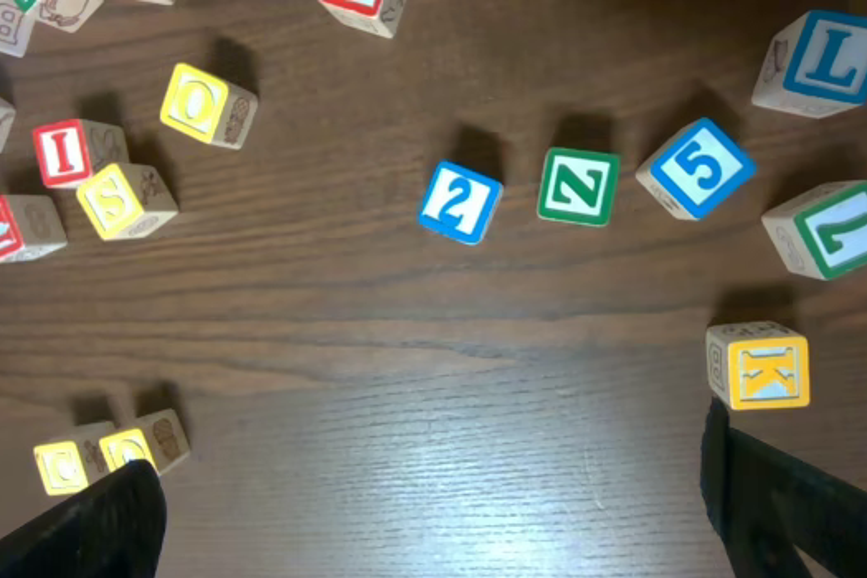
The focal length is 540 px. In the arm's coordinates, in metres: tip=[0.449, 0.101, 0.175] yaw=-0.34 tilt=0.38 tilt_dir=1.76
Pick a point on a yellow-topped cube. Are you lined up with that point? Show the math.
Yellow-topped cube: pixel (127, 198)
Spot straight below the gripper: (491, 328)
Gap right in the image: about -0.179 m
Gap up in the image: about 0.065 m
Image right, in the arm's axes = (cos(yaw), sin(yaw)) = (cos(-0.34), sin(-0.34)) = (0.943, -0.333)
Image up, in the arm's axes = (-sin(yaw), cos(yaw)) = (0.333, 0.943)
Move = gap right * image right + gap up * image up = -0.179 * (0.943, -0.333) + 0.065 * (0.333, 0.943) = (-0.147, 0.121) m
New position = tip + move = (0.449, 0.101) + (-0.147, 0.121) = (0.302, 0.222) m
Distance to move = sqrt((-0.147)^2 + 0.121^2) = 0.190 m
Lined up (within 0.02 m)? 0.190 >= 0.02, so no
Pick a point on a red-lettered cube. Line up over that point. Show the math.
Red-lettered cube: pixel (80, 146)
Spot straight below the gripper: (491, 328)
Gap right in the image: about -0.204 m
Gap up in the image: about 0.092 m
Image right, in the arm's axes = (cos(yaw), sin(yaw)) = (cos(-0.34), sin(-0.34)) = (0.943, -0.333)
Image up, in the arm's axes = (-sin(yaw), cos(yaw)) = (0.333, 0.943)
Move = gap right * image right + gap up * image up = -0.204 * (0.943, -0.333) + 0.092 * (0.333, 0.943) = (-0.162, 0.155) m
New position = tip + move = (0.449, 0.101) + (-0.162, 0.155) = (0.287, 0.256) m
Distance to move = sqrt((-0.162)^2 + 0.155^2) = 0.224 m
Lined up before moving (within 0.02 m)? 0.224 >= 0.02, so no
